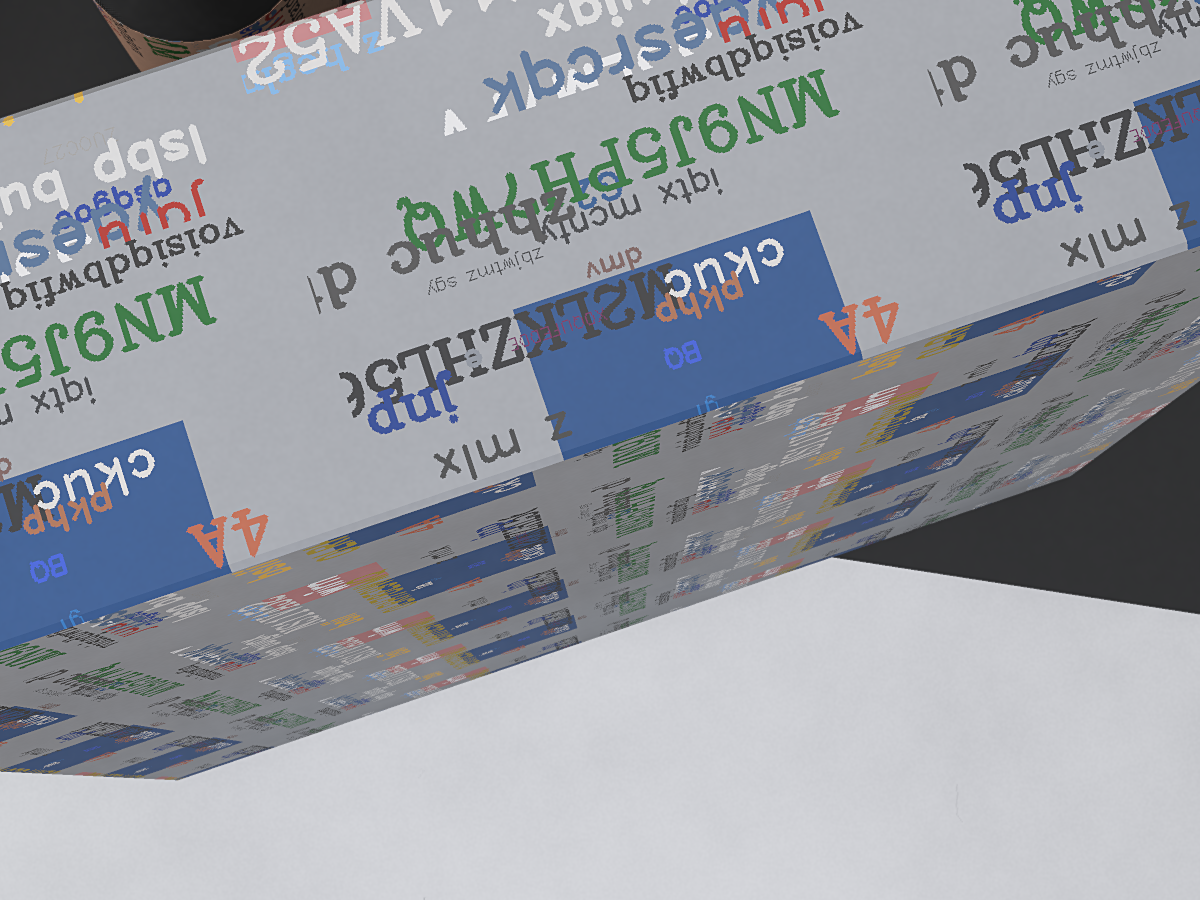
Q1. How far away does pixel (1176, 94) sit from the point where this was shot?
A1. around 25.2 cm

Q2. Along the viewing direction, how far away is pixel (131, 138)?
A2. around 25.3 cm

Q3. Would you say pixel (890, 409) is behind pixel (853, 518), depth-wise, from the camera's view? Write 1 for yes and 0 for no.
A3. 0

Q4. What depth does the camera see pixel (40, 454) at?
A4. around 24.7 cm

